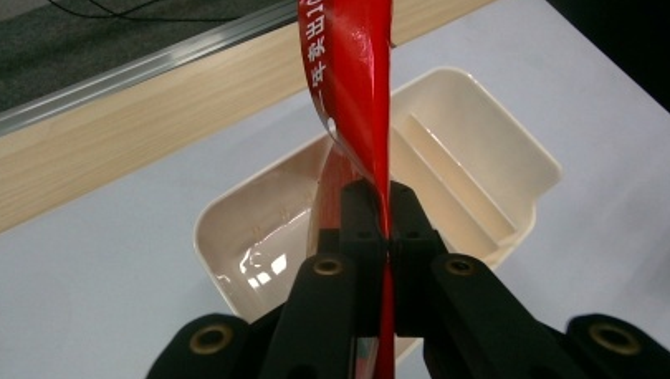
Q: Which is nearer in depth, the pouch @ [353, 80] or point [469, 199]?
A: pouch @ [353, 80]
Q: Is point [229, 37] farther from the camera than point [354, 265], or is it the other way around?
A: point [229, 37]
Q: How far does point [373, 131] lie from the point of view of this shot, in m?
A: 0.091
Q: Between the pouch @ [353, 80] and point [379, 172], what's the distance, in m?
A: 0.025
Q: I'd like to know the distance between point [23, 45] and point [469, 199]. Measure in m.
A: 1.370
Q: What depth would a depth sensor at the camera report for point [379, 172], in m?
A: 0.091
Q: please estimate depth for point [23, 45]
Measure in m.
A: 1.080
